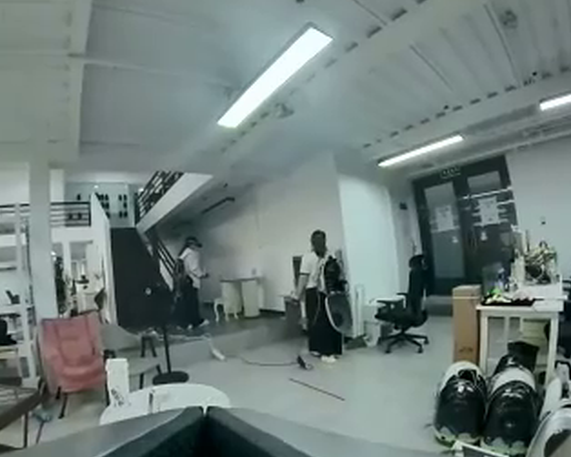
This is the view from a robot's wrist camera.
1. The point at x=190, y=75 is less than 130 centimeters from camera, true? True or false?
false
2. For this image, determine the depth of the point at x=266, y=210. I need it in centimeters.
About 493.3 centimeters from the camera.
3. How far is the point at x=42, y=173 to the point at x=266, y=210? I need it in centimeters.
I'd say 351.3 centimeters.
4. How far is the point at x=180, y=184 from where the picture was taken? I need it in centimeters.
Roughly 461.0 centimeters from the viewpoint.
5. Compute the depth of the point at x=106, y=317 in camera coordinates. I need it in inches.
I'd estimate 163.4 inches.
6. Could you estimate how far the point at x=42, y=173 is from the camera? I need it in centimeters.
233.4 centimeters, roughly.
